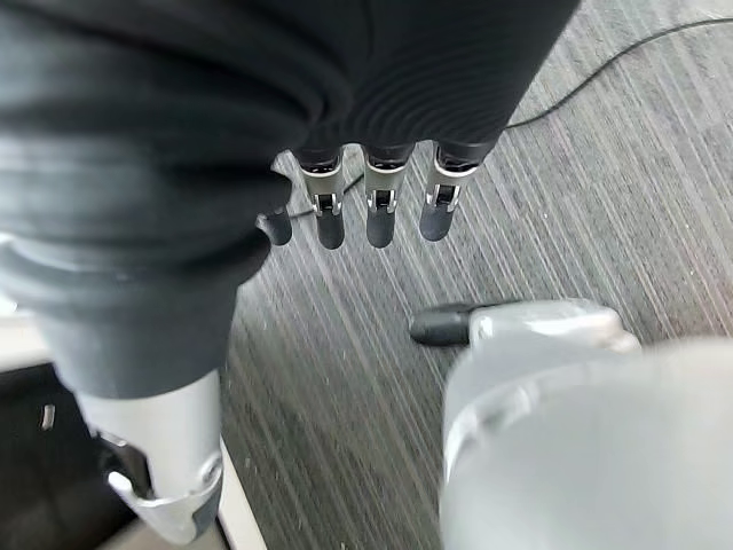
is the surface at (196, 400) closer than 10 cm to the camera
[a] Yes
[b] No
[a] Yes
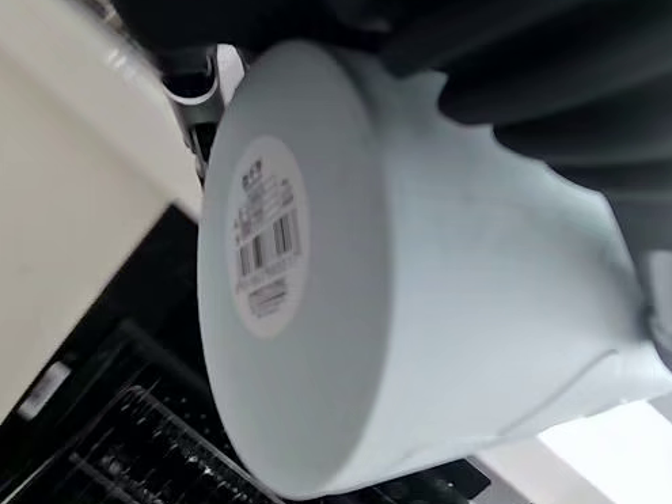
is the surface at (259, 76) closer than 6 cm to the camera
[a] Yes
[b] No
[b] No
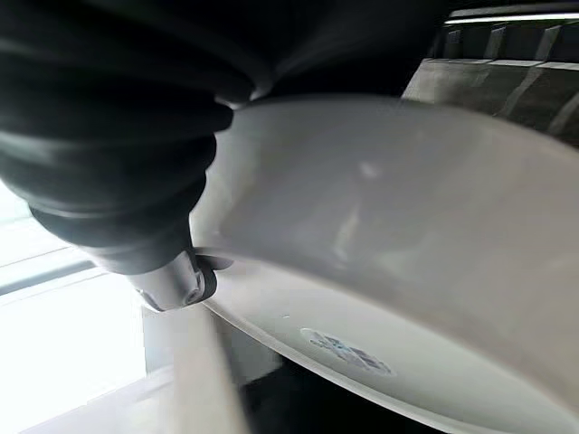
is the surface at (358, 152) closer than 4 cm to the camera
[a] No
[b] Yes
[a] No
